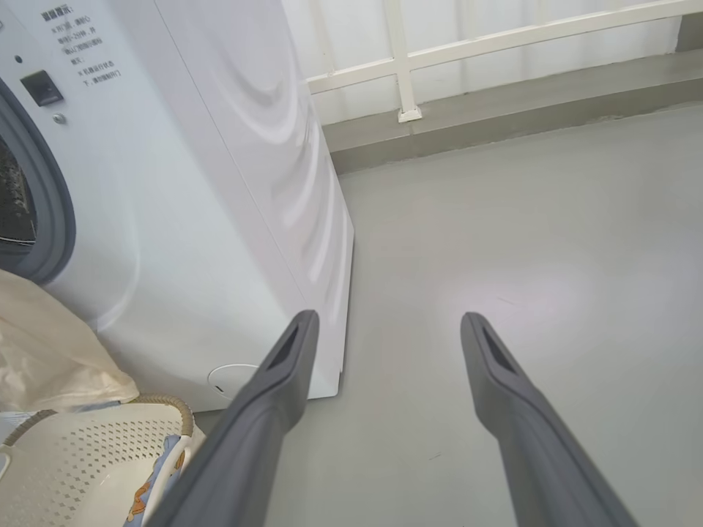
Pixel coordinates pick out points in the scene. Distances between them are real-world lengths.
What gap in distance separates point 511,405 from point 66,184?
394 millimetres

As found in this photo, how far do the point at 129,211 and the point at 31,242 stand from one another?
152 millimetres

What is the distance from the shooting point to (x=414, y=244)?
0.75 metres

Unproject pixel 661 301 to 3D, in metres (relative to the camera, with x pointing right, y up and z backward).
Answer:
(0.448, -0.055, -0.488)

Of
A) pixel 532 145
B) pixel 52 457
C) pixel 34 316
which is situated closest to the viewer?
pixel 34 316

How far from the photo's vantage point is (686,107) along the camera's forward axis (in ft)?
2.77

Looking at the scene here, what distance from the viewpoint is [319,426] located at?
1.675 feet

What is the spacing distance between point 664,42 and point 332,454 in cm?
139.9

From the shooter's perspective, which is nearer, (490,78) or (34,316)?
(34,316)

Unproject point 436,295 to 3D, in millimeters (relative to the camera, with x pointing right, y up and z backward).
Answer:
(150, -55, -628)

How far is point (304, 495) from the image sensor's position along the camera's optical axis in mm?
448

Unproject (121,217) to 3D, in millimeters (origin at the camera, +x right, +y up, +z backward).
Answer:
(-205, 41, -338)

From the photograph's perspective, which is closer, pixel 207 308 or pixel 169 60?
pixel 169 60

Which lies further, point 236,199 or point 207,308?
point 207,308

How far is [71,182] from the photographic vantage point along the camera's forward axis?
12.94 inches

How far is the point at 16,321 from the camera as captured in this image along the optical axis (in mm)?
368

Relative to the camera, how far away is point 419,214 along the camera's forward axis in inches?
32.52

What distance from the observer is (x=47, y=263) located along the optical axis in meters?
0.39

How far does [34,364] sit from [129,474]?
258 mm

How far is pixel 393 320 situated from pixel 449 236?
23.5 centimetres

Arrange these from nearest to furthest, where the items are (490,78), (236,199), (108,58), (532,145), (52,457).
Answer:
1. (108,58)
2. (236,199)
3. (52,457)
4. (532,145)
5. (490,78)

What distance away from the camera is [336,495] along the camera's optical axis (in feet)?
1.43

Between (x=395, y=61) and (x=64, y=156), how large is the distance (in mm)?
879
